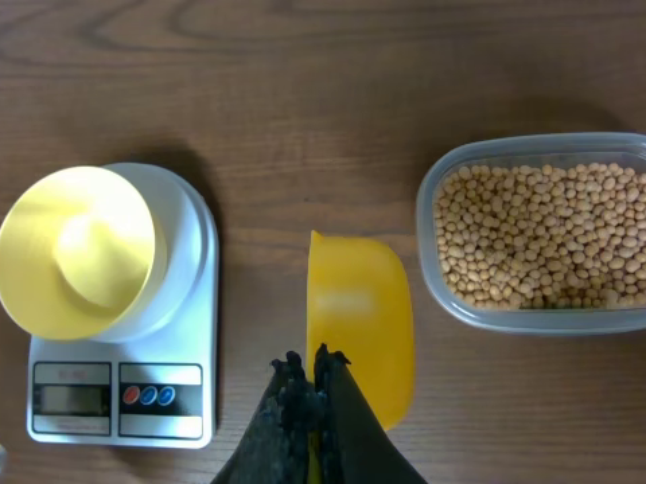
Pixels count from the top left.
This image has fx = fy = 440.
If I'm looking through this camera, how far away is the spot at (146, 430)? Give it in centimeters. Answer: 32.0 cm.
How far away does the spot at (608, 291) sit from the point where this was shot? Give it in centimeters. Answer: 27.5 cm.
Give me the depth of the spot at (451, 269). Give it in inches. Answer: 11.1 in.
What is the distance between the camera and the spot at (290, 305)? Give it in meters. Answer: 0.344 m.
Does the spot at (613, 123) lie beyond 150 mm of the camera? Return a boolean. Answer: True
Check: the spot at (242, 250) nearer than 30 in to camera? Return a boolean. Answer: True
